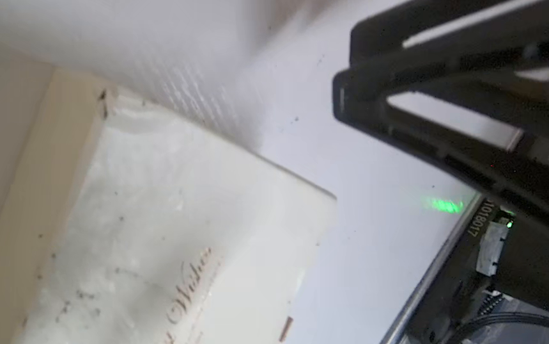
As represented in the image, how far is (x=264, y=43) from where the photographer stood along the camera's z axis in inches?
6.06

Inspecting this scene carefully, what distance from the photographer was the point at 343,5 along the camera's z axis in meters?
0.18

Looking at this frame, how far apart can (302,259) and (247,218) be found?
0.116ft

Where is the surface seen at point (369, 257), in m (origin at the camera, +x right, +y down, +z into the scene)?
(0.047, 0.043, 0.254)

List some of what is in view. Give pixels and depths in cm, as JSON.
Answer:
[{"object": "cream box", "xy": [138, 274], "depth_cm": 10.3}]

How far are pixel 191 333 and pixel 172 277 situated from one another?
21mm

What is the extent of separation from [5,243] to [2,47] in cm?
4.5

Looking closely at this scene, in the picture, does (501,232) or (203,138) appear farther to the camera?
(501,232)

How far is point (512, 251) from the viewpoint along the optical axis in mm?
352

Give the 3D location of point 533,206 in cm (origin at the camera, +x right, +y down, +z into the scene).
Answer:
(6.8, 0.9, 14.4)

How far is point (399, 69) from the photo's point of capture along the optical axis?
0.445 feet

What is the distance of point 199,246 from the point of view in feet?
0.38

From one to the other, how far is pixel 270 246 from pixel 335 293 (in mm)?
109

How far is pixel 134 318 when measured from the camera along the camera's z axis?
10.5cm

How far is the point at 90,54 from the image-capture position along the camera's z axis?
10.6cm

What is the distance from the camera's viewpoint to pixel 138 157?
9.4 cm

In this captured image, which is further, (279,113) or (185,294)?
(279,113)

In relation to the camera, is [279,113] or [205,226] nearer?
[205,226]
